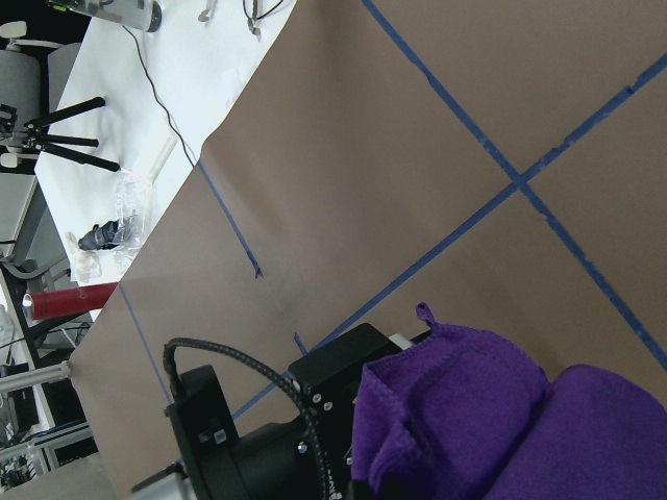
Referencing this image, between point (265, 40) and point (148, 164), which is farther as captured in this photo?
point (148, 164)

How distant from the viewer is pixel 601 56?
1.498 feet

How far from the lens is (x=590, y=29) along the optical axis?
46.0 centimetres

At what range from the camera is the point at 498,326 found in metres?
0.543

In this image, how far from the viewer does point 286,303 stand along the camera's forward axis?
755 millimetres

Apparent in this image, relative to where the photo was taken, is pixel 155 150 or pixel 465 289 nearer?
pixel 465 289

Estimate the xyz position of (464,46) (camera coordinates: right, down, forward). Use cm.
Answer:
(14.5, -22.7, 54.0)

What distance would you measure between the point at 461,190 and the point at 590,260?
156 mm

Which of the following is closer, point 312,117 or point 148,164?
point 312,117

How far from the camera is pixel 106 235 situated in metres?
1.217

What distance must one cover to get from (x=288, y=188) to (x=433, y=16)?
0.308 metres

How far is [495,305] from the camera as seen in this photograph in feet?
1.779

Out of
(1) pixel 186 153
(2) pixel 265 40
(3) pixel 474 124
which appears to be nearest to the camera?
(3) pixel 474 124

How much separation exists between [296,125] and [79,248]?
953mm

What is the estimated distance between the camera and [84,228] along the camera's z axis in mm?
1381

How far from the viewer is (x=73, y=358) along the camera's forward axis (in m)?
1.279

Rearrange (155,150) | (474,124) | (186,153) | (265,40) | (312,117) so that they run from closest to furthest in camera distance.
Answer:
(474,124)
(312,117)
(265,40)
(186,153)
(155,150)

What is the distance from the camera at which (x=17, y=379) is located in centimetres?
122.8

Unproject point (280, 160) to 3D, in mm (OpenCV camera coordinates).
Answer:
(-82, -134, 736)

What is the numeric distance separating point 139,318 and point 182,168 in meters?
0.340

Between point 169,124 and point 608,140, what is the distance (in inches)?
35.46

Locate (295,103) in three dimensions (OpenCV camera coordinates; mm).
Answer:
(-58, -212, 706)

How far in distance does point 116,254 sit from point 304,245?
29.97 inches
